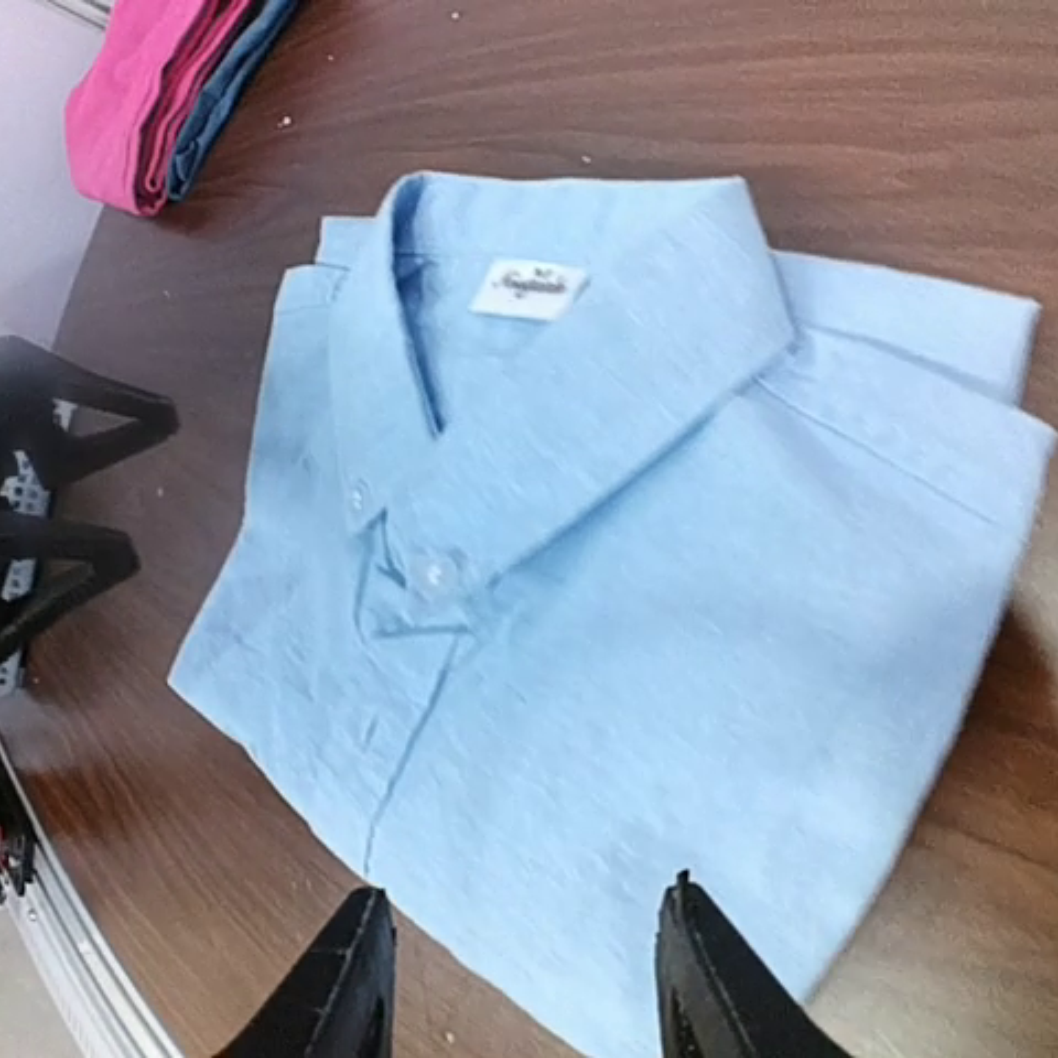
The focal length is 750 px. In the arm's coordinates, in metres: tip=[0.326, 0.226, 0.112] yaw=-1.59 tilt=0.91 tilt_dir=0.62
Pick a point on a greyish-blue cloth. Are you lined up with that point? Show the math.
Greyish-blue cloth: pixel (613, 596)
Spot straight below the gripper: (736, 842)
Offset right in the picture ≈ -0.026 m
Offset up in the picture ≈ 0.060 m
Picture right, in the arm's axes = (cos(yaw), sin(yaw)) = (cos(-1.59), sin(-1.59)) = (-0.019, -1.000)
Picture up, in the arm's axes = (-sin(yaw), cos(yaw)) = (1.000, -0.019)
Move = offset right × picture right + offset up × picture up = -0.026 × (-0.019, -1.000) + 0.060 × (1.000, -0.019) = (0.060, 0.025) m
New position = tip + move = (0.326, 0.226) + (0.060, 0.025) = (0.386, 0.251) m
Length of the move = √(0.060² + 0.025²) = 0.065 m
Lined up (within 0.02 m)? 0.065 ≥ 0.02, so no
